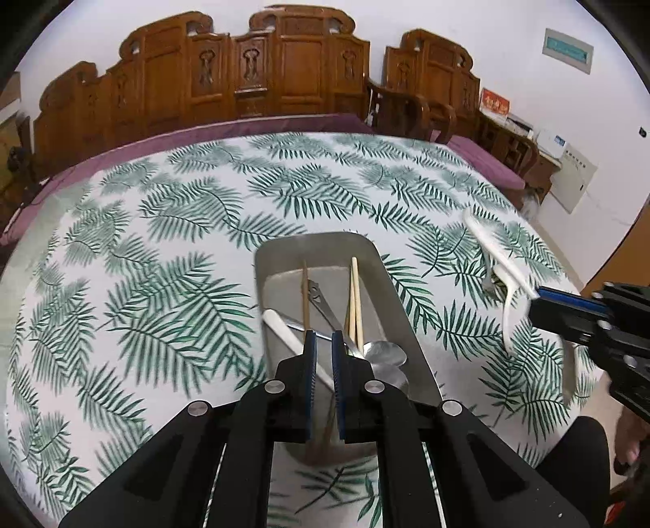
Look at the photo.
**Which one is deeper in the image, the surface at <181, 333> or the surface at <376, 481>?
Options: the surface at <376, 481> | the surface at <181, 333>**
the surface at <181, 333>

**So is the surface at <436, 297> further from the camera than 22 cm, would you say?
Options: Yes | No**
Yes

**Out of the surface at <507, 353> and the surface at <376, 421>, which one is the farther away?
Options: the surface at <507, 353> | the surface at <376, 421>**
the surface at <507, 353>

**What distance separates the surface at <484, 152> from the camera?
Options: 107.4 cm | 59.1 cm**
107.4 cm

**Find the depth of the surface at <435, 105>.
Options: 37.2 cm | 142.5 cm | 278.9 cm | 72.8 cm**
72.8 cm

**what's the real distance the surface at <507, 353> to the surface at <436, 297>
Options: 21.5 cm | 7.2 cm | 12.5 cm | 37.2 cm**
12.5 cm

